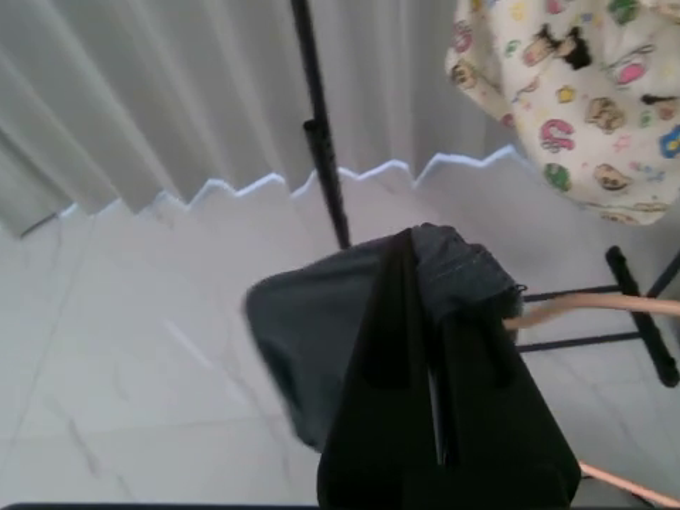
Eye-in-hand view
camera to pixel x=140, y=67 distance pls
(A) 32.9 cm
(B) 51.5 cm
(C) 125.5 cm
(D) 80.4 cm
(C)
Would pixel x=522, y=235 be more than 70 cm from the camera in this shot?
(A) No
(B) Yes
(B)
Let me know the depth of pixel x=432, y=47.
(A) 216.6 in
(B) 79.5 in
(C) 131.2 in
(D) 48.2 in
(D)
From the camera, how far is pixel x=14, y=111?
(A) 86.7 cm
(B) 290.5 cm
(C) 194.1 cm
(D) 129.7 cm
(D)
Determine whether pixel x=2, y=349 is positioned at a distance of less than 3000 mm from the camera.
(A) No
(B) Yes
(B)
